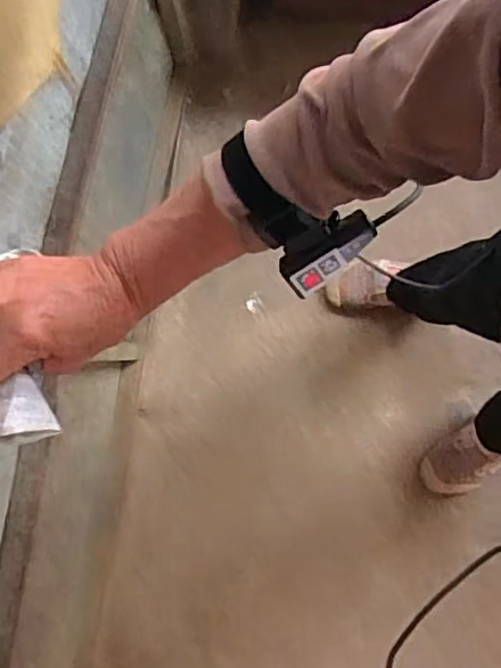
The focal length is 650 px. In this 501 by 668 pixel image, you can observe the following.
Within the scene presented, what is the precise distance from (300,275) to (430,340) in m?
0.908

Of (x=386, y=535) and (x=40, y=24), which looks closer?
(x=40, y=24)

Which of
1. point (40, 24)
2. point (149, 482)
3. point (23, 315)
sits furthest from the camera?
point (149, 482)

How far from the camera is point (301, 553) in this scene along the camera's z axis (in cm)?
128.0

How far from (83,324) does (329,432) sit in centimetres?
90.9

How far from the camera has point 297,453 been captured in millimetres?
1280

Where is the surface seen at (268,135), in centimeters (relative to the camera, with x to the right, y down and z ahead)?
(1.0, -11.7, 36.7)

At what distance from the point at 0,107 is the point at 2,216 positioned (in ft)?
0.353

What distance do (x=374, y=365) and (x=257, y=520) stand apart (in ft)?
1.147

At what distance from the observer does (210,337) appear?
1.286m

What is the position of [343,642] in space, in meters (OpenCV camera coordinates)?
(0.163, 0.514, 1.272)

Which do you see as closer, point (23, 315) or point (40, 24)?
point (23, 315)

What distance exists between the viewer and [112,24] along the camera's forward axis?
782 millimetres

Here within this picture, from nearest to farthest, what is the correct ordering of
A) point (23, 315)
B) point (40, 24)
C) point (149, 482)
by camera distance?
point (23, 315) < point (40, 24) < point (149, 482)

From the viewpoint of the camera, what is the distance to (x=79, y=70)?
75.8 centimetres

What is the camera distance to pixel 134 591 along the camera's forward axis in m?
1.224

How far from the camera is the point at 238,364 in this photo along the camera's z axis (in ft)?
4.211

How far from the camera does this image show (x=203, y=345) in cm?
128.2

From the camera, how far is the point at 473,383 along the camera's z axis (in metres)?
1.267

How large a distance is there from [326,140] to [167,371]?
949 millimetres

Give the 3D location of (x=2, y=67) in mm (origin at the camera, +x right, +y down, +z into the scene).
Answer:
(-230, -247, 572)

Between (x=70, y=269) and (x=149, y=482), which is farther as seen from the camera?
(x=149, y=482)

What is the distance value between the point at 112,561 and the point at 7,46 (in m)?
0.900
